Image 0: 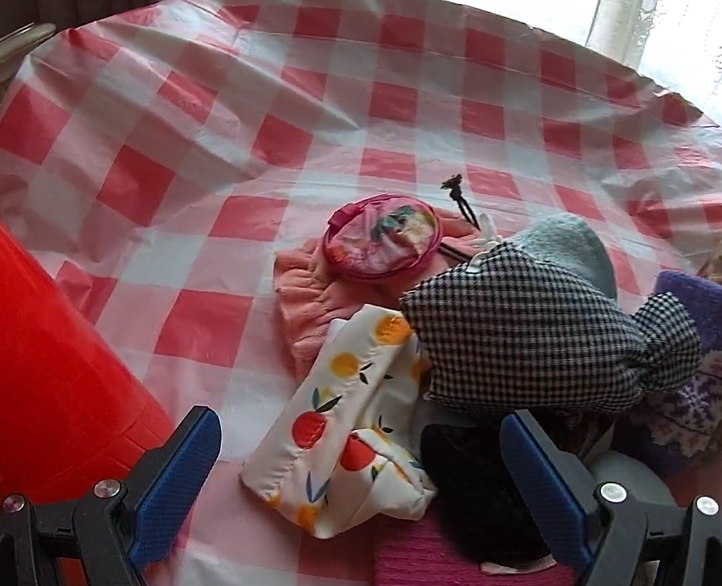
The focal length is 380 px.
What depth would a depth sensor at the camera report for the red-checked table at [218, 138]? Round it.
12 inches, roughly.
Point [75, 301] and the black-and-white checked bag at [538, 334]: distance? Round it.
I get 12 inches.
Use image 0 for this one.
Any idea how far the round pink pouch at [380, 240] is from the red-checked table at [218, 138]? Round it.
They're about 8 inches apart.
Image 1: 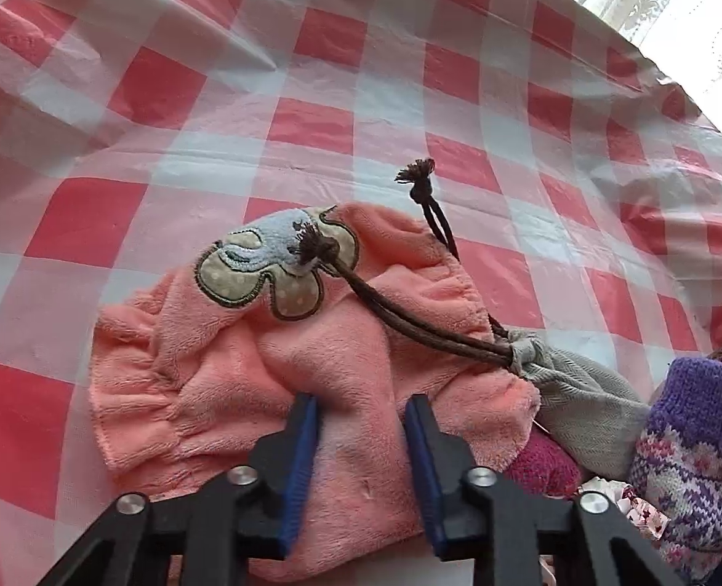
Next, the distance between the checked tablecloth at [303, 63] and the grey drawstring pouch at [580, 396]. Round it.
That's roughly 12 inches.
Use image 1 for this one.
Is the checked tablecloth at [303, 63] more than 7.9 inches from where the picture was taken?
Yes
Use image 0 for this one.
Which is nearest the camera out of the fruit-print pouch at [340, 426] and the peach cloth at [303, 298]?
Pretty sure it's the fruit-print pouch.
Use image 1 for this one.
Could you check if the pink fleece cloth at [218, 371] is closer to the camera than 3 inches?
No
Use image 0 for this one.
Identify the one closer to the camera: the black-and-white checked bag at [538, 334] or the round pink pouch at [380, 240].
the black-and-white checked bag
